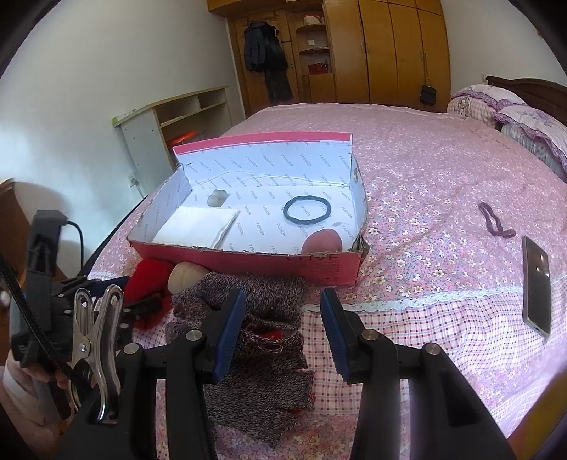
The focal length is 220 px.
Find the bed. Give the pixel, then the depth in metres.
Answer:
[425,170], 0.348 metres

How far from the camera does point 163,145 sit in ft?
3.807

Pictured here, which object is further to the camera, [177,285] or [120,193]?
[120,193]

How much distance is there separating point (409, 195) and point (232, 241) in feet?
0.839

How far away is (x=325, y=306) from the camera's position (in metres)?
0.102

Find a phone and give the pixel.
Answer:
[536, 287]

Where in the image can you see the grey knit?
(247, 318)

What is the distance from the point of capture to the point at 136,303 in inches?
6.71

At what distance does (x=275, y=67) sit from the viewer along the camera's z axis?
2413 mm

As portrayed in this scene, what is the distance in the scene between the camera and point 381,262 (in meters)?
0.211

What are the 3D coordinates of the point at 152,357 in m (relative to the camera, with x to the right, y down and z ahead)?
(-0.050, 0.046, 0.063)

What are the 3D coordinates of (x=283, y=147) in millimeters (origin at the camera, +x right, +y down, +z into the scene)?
(0, -123, 279)

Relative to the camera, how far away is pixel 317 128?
2.064 feet

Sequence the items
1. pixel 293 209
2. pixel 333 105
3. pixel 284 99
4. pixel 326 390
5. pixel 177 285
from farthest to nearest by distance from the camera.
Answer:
1. pixel 284 99
2. pixel 333 105
3. pixel 293 209
4. pixel 177 285
5. pixel 326 390

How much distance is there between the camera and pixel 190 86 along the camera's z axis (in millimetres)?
1736

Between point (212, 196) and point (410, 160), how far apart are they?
397mm

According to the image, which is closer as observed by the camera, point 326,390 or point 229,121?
point 326,390

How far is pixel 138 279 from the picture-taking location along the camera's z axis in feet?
0.639

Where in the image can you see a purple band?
(494,219)

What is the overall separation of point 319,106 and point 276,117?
0.337 metres

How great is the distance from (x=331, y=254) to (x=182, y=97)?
160.2 cm
